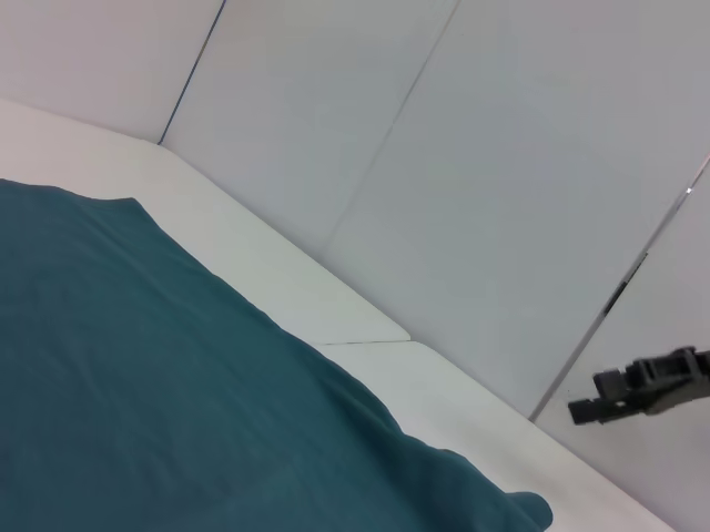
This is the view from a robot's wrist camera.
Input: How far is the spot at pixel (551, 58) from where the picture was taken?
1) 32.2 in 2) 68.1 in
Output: 1
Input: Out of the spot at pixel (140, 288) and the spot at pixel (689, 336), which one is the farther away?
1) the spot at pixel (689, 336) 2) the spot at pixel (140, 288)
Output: 1
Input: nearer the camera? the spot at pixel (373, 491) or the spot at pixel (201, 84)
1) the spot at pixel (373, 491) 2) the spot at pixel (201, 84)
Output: 1
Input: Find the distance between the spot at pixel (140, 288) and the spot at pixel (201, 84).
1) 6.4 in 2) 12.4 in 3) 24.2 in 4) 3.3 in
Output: 3
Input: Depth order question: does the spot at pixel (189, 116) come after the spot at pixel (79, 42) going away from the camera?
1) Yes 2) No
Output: 1
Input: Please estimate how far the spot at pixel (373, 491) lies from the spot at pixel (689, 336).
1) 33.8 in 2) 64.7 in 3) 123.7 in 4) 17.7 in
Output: 4
